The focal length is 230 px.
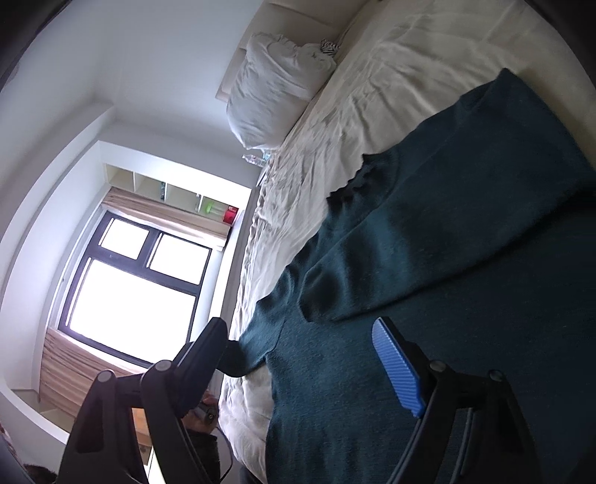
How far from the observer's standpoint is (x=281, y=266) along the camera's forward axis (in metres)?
0.52

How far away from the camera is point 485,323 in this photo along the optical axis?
0.11 m

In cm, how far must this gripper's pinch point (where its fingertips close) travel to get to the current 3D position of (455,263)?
12.0

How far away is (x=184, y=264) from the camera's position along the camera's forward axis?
96.34 inches

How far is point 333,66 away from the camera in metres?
0.80

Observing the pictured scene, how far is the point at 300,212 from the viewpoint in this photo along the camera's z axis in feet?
1.72

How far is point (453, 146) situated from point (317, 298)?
24.1 centimetres

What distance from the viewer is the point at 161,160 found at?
1777 millimetres

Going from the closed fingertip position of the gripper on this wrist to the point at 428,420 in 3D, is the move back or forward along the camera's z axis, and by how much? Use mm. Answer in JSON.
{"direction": "back", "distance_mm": 82}

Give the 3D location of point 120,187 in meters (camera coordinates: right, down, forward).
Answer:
(-2.157, -0.850, 2.047)

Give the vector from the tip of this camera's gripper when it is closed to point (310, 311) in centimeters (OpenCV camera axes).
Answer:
(1.5, 3.6, 17.4)

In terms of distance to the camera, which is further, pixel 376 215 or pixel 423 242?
pixel 376 215

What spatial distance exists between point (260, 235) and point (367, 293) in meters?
0.66

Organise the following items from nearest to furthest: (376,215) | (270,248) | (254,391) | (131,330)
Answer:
(376,215) < (254,391) < (270,248) < (131,330)

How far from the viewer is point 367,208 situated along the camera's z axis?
0.28 metres

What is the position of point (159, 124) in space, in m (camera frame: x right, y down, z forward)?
(-1.451, -1.390, 1.749)

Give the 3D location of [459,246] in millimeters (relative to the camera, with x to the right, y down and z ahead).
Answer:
(119, -8, 140)

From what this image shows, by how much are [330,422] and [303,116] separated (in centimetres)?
114.1

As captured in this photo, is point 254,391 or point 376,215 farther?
point 254,391

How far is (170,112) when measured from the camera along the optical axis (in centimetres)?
166.5

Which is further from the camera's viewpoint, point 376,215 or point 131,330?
point 131,330

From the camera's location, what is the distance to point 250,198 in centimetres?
208.4

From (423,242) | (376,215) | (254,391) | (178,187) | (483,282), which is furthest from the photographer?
(178,187)

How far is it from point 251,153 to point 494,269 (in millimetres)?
2267

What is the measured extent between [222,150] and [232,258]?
1.23 meters

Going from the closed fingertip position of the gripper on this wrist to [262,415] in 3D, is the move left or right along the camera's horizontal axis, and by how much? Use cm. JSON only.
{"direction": "left", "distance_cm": 6.9}

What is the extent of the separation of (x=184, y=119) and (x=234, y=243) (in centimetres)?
138.8
